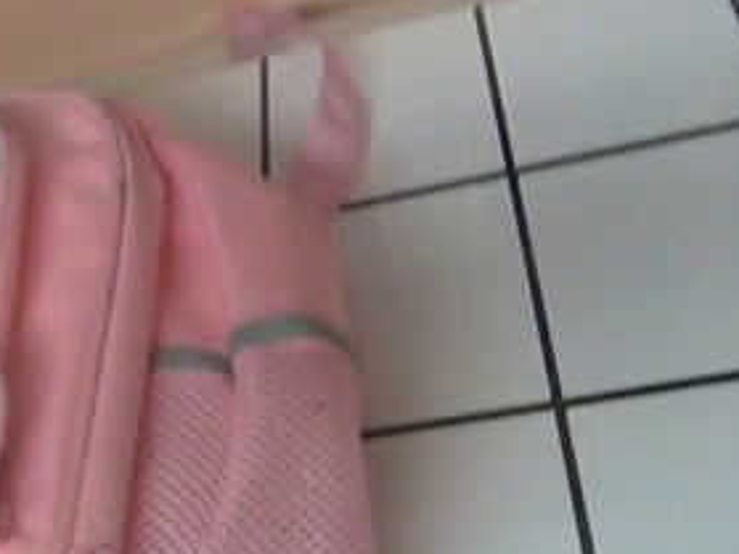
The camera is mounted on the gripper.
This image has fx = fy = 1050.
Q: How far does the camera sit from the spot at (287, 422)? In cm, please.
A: The spot at (287, 422) sits about 29.0 centimetres away.
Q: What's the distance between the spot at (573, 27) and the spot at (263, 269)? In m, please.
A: The distance is about 0.198 metres.
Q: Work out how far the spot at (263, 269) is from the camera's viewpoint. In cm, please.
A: Roughly 32.5 centimetres from the viewpoint.
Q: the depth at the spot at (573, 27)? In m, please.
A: 0.446 metres, roughly.
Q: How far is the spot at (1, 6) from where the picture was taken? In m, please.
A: I'd say 0.488 metres.
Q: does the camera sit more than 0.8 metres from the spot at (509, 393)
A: no
